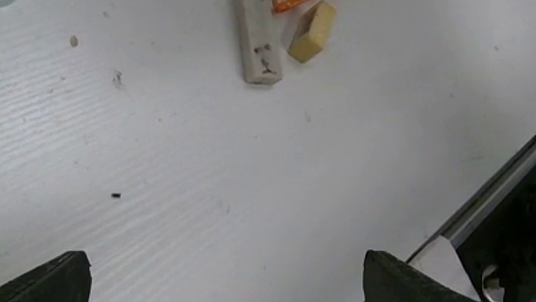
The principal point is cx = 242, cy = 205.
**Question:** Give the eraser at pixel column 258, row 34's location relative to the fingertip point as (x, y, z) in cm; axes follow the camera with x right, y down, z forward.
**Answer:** (1.5, -11.6, 15.0)

